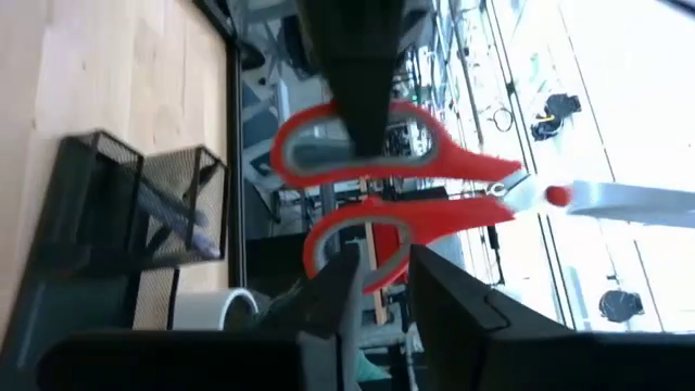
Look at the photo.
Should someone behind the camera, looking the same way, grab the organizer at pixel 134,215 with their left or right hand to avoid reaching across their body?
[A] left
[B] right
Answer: [A] left
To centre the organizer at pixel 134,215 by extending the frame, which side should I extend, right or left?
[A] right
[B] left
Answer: [B] left
